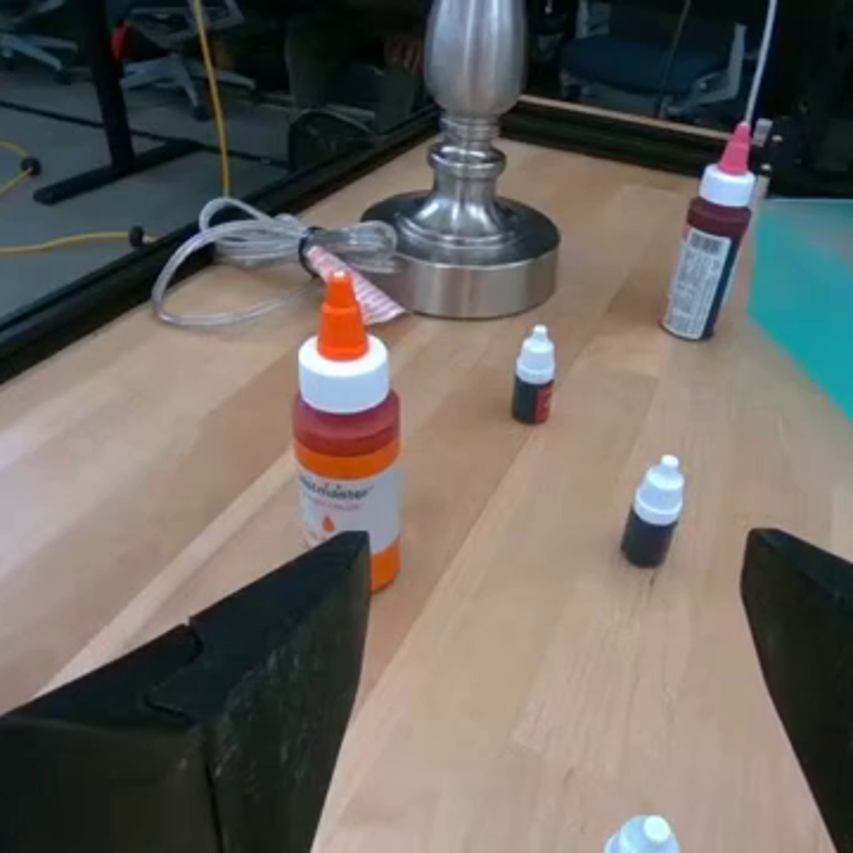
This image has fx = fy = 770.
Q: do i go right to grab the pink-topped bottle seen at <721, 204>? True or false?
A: True.
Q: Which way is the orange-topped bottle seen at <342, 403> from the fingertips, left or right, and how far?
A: My estimate is 5.7 centimetres to the left.
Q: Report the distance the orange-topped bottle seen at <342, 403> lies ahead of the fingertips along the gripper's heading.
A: 12.5 centimetres from the fingertips.
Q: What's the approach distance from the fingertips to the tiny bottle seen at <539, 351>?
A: 25.3 centimetres more.
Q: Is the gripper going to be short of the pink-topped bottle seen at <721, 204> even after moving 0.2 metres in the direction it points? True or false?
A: True.
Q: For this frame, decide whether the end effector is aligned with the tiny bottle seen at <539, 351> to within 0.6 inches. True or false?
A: False.
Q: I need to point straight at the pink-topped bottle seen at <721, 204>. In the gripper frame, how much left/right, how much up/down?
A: Go 10.9 centimetres to the right and 3.2 centimetres up.
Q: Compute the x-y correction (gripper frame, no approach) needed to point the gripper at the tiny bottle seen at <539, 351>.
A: In the gripper's frame, pointing the fingers straight at the tiny bottle seen at <539, 351> calls for a shift of 0.9 centimetres to the right and 3.0 centimetres down.
